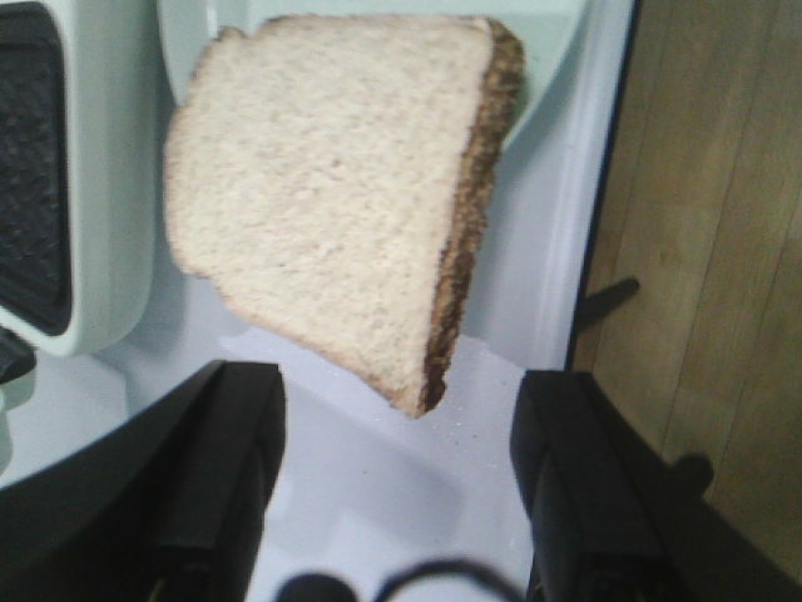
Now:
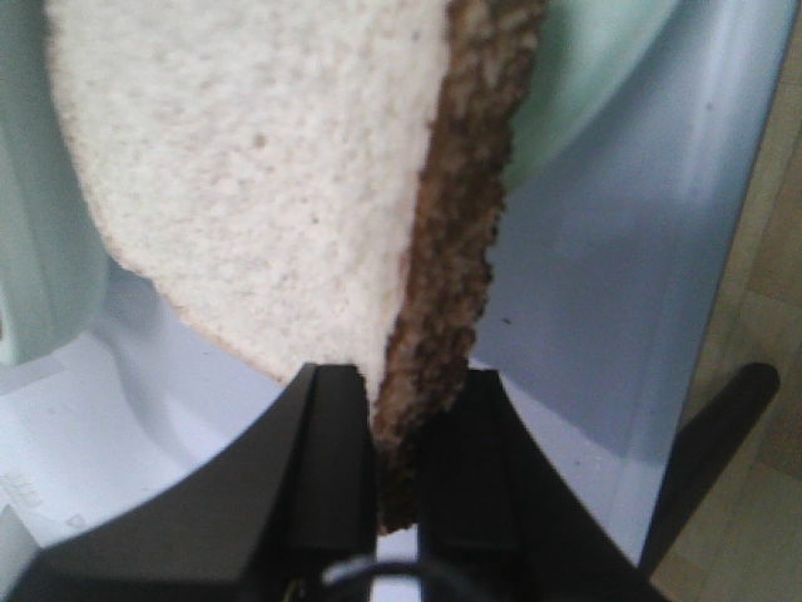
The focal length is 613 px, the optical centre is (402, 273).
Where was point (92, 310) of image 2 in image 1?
[134, 318]
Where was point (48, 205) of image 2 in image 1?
[122, 227]
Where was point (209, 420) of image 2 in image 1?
hidden
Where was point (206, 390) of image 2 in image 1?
hidden
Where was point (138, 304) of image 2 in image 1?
[162, 325]
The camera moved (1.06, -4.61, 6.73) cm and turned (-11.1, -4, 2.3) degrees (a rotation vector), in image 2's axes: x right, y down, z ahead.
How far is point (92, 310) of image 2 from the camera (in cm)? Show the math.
In image 1: (134, 318)
Lens distortion: small
Corrected for the turn = (134, 318) rotated by (11.1, 4, -2.3) degrees = (183, 209)
Shift in y = 209 - 310 = -101 px
Pixels from centre = 209 - 273 = -64 px
Depth = (focal length * move down - pixels from centre * move ahead) / shift = (613 * (-4.61) - (-64) * 6.73) / (-101) = (-2825.93 - (-430.72)) / (-101) = -2395.21 / (-101) = 23.7 cm
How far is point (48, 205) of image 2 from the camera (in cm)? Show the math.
In image 1: (122, 227)
Lens distortion: small
Corrected for the turn = (122, 227) rotated by (11.1, 4, -2.3) degrees = (160, 118)
Shift in x = 160 - 48 = 112 px
Pixels from centre = 160 - 402 = -242 px
Depth = (focal length * move right - pixels from centre * move ahead) / shift = (613 * 1.06 - (-242) * 6.73) / 112 = (649.78 - (-1628.66)) / 112 = 2278.44 / 112 = 20.3 cm
